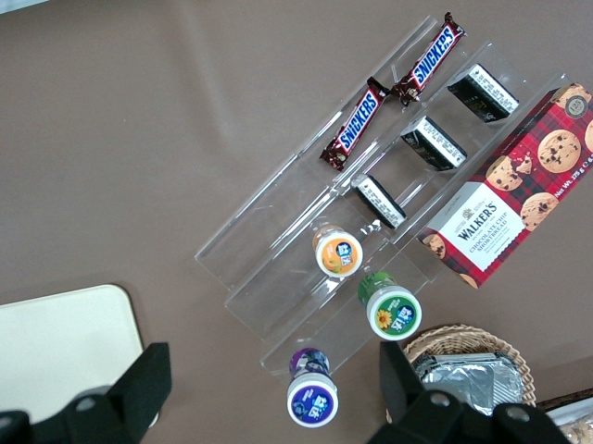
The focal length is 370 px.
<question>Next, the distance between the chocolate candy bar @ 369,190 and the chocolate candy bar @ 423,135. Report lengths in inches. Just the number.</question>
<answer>3.5</answer>
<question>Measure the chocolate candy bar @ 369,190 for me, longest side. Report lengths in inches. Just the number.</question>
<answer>3.0</answer>
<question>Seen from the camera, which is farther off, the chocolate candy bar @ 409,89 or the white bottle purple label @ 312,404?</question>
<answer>chocolate candy bar</answer>
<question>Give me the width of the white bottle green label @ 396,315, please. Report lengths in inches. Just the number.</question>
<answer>1.6</answer>
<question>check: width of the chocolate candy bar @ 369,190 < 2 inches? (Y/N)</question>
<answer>Y</answer>
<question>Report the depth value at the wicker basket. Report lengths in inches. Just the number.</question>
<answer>22.6</answer>
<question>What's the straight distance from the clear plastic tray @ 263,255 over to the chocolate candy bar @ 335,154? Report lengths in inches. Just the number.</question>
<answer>7.8</answer>
